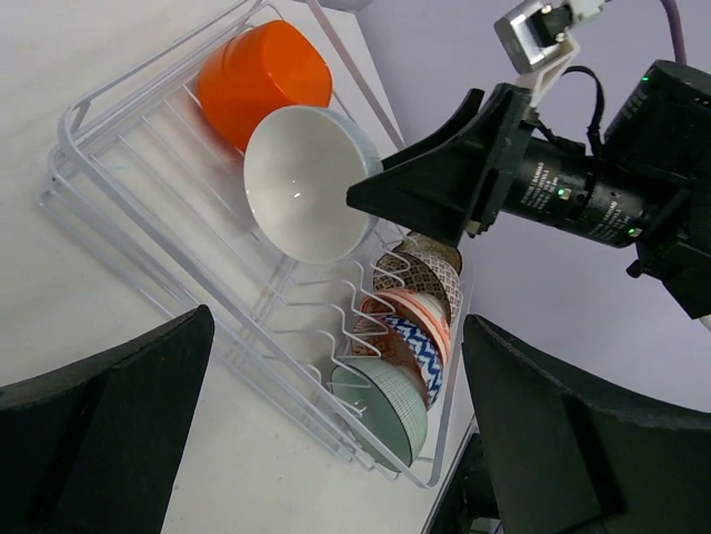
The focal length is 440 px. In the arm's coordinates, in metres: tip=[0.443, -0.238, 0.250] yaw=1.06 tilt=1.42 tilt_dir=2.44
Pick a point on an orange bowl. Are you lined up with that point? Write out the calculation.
Orange bowl: pixel (268, 69)
Going straight down, the gripper lands at: (72, 391)
Error right in the image ≈ 0.043 m
Error up in the image ≈ 0.258 m
Image right, in the arm's axes = (cos(yaw), sin(yaw)) = (cos(1.06), sin(1.06)) = (0.489, 0.872)
Image up, in the arm's axes = (-sin(yaw), cos(yaw)) = (-0.872, 0.489)
Move = error right · image right + error up · image up = 0.043 · (0.489, 0.872) + 0.258 · (-0.872, 0.489) = (-0.204, 0.164) m
New position = tip + move = (0.443, -0.238) + (-0.204, 0.164) = (0.239, -0.074) m
Distance to move = √((-0.204)² + 0.164²) = 0.262 m
Lined up (within 0.02 m)? 0.262 ≥ 0.02, so no
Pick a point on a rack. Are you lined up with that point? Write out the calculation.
Rack: pixel (141, 178)
Going straight down, the gripper lands at: (72, 391)
Error right in the image ≈ 0.004 m
Error up in the image ≈ 0.172 m
Image right, in the arm's axes = (cos(yaw), sin(yaw)) = (cos(1.06), sin(1.06)) = (0.489, 0.872)
Image up, in the arm's axes = (-sin(yaw), cos(yaw)) = (-0.872, 0.489)
Move = error right · image right + error up · image up = 0.004 · (0.489, 0.872) + 0.172 · (-0.872, 0.489) = (-0.148, 0.088) m
New position = tip + move = (0.443, -0.238) + (-0.148, 0.088) = (0.295, -0.150) m
Distance to move = √((-0.148)² + 0.088²) = 0.172 m
Lined up (within 0.02 m)? 0.172 ≥ 0.02, so no
